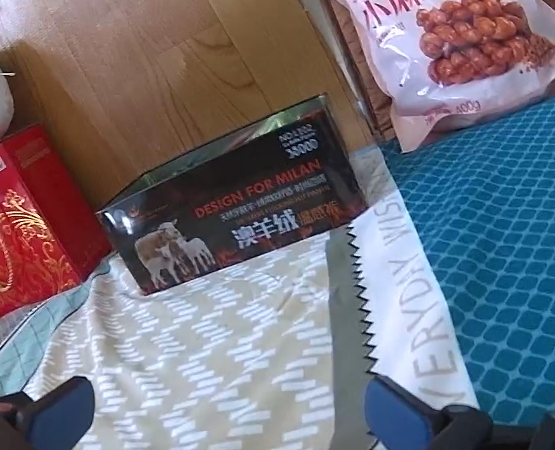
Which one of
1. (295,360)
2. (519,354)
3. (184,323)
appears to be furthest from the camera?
(184,323)

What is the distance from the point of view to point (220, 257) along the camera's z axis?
14.70 inches

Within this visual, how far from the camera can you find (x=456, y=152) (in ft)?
1.17

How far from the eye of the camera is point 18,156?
19.31 inches

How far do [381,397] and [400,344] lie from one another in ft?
0.32

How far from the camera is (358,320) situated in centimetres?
23.9

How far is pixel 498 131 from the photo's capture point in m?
0.35

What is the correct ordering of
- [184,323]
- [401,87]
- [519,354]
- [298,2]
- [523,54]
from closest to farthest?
[519,354]
[184,323]
[523,54]
[401,87]
[298,2]

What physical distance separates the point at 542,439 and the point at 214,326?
0.25 metres

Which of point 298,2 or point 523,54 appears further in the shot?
point 298,2

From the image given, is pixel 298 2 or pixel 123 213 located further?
pixel 298 2

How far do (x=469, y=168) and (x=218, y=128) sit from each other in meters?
0.33

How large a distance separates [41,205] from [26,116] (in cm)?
15.1

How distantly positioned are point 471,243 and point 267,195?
159mm

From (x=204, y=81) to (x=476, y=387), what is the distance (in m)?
0.46

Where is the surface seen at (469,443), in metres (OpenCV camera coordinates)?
(0.036, 0.038, 0.073)

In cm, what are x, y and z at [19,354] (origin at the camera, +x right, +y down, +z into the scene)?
(-24.5, 12.1, 39.0)

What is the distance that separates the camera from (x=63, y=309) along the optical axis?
452 mm

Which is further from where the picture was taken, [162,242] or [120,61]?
[120,61]

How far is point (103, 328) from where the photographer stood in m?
0.35

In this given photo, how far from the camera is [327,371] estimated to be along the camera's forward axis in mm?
214

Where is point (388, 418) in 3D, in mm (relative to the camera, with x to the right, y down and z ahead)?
(28, 47, 107)

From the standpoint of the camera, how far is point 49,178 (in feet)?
1.75
